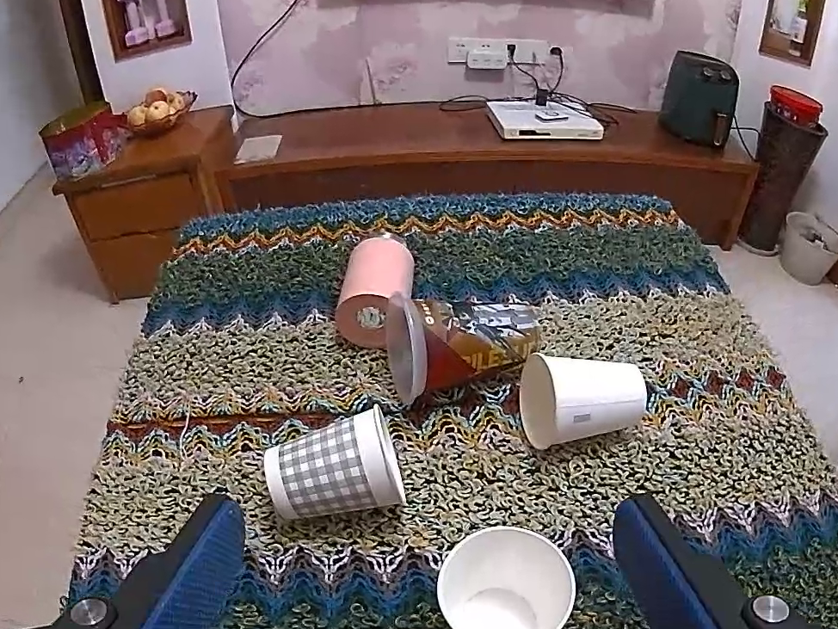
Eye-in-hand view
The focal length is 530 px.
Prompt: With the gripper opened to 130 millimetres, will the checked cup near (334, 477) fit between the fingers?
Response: Yes

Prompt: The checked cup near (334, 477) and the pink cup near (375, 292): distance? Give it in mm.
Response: 172 millimetres or so.

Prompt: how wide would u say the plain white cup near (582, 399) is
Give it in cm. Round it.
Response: It measures about 6 centimetres.

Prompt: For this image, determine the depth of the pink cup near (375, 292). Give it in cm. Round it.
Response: It's 44 centimetres away.

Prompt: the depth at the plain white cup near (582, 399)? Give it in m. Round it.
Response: I'd estimate 0.36 metres.

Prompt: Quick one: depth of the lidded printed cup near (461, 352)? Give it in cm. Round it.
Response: 40 centimetres, roughly.

